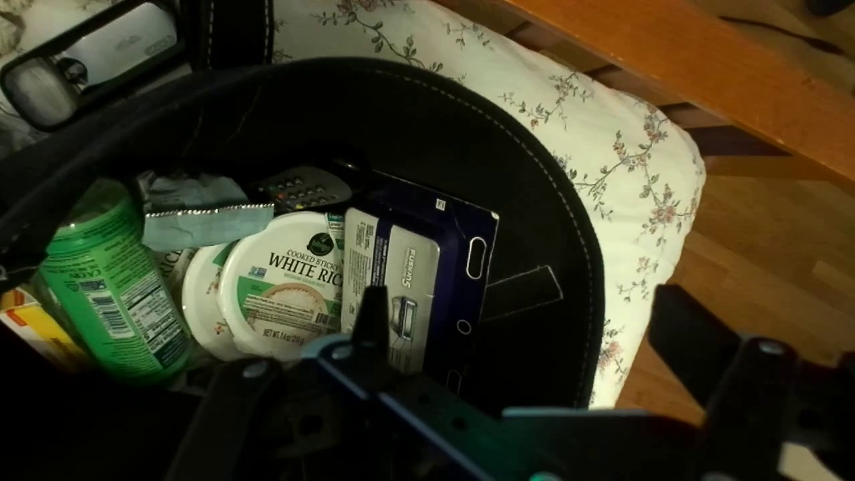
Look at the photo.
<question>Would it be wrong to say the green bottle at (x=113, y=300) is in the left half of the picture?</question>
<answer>no</answer>
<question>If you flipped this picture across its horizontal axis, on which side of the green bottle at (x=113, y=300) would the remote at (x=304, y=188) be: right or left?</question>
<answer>right</answer>
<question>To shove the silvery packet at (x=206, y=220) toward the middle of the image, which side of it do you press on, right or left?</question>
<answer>left</answer>
